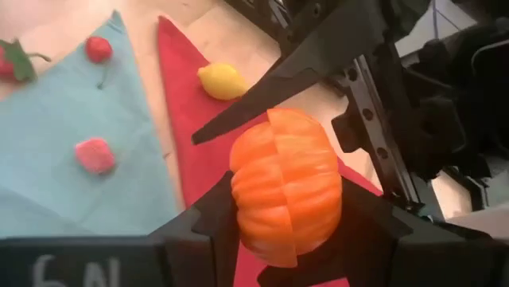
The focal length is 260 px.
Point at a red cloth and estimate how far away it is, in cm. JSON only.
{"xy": [193, 108], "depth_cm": 29.6}
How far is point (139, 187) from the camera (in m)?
0.236
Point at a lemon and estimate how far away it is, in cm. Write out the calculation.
Pixel: (223, 83)
Opposite edges: (215, 63), (231, 99)
Apparent size = √((231 − 215)² + (99 − 63)²) = 39 px
Physical size ≈ 4.5 cm
Distance = focal length × physical size / apparent size = 260 × 4.5 / 39 = 30.0 cm
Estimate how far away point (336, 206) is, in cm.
8.6
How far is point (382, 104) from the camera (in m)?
0.126
